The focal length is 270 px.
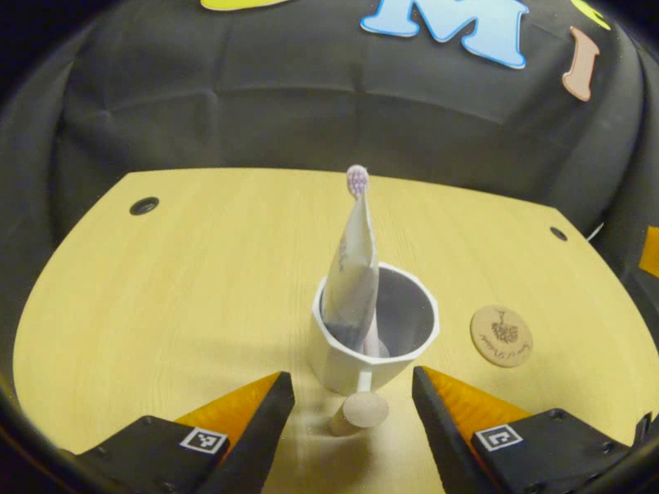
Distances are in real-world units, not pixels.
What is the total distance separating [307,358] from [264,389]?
0.111m

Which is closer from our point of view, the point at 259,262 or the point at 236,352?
the point at 236,352

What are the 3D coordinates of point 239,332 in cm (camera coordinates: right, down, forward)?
(-9.1, 9.5, 23.9)

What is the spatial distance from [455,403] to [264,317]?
0.209m

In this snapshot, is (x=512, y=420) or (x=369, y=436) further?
(x=369, y=436)

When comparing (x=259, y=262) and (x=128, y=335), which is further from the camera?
(x=259, y=262)

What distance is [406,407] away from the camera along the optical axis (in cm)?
18.5

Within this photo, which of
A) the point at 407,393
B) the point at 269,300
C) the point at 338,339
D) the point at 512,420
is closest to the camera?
the point at 512,420

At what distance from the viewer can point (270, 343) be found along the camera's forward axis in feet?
0.768

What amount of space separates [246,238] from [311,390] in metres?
0.244

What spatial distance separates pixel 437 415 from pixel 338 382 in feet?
0.341

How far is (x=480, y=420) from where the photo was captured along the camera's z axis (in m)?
0.071

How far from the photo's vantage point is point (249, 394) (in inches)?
4.30

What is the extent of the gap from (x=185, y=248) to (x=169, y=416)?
0.251 meters

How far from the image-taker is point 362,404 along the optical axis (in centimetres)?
10.6

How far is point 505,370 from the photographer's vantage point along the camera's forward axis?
0.696 ft

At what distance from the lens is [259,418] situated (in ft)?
0.288

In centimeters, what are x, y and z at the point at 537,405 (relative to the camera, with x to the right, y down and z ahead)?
(22.9, 20.0, 16.9)

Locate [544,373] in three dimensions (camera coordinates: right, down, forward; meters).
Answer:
(0.257, 0.172, 0.202)

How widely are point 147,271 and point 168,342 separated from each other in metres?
0.130

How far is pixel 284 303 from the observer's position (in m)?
0.274

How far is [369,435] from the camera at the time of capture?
0.539 feet

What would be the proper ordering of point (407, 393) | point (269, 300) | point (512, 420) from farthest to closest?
1. point (269, 300)
2. point (407, 393)
3. point (512, 420)
